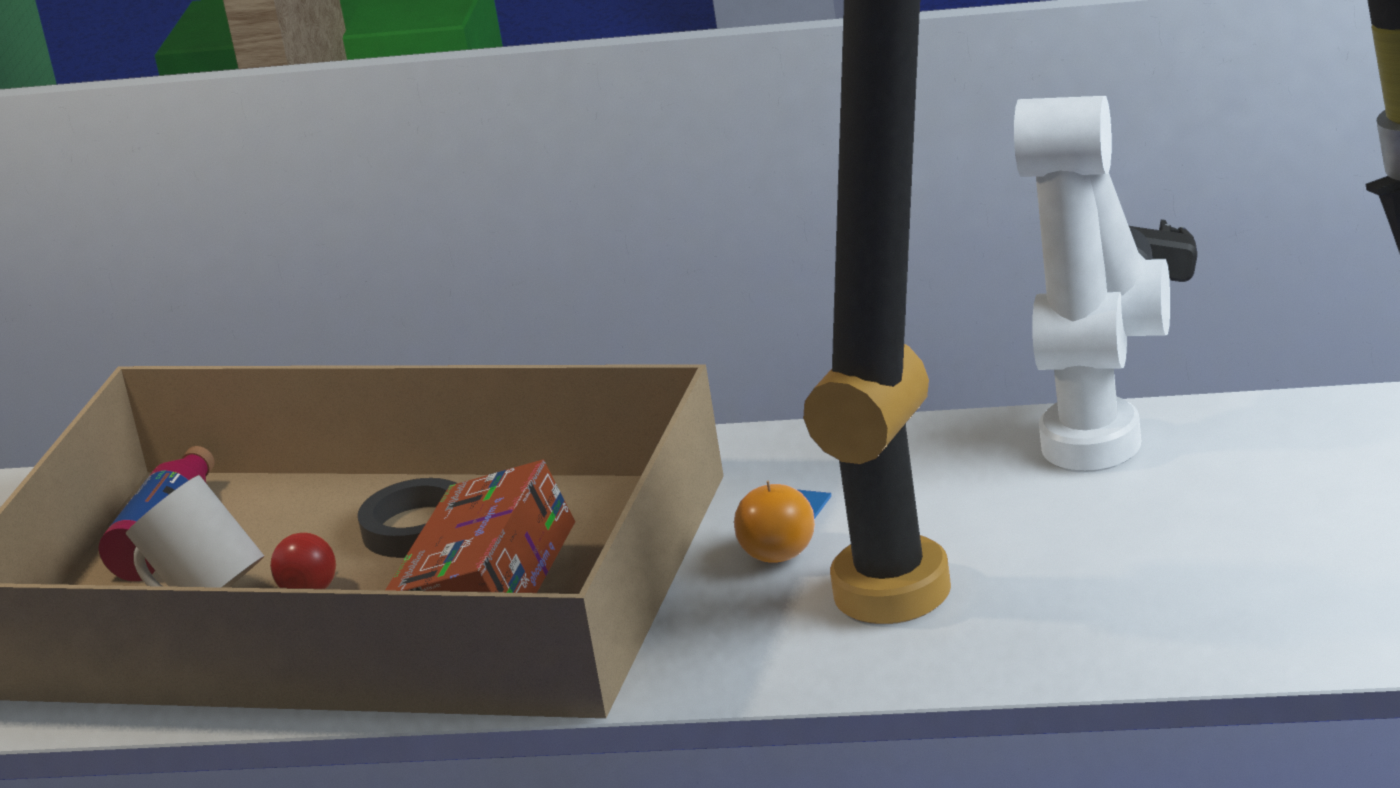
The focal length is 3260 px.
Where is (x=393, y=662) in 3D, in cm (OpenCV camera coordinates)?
(-26.0, 22.8, 276.6)

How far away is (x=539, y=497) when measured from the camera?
292.1 centimetres

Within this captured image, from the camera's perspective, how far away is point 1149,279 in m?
2.95

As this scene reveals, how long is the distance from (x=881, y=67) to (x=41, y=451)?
145.2 cm

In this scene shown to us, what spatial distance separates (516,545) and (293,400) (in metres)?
0.39

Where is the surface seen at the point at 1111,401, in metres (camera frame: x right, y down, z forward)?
(0.376, 0.007, 2.977)

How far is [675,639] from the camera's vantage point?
2831mm

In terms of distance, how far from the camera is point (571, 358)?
11.533ft

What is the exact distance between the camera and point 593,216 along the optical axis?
3.43 metres

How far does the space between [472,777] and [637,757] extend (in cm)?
20.0

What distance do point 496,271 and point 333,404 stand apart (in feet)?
1.28

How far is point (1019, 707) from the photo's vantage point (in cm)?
266.7

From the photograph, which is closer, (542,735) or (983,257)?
(542,735)

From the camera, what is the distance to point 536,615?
8.866 ft

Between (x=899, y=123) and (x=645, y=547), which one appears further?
(x=645, y=547)

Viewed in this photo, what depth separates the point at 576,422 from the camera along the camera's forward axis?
3077 mm

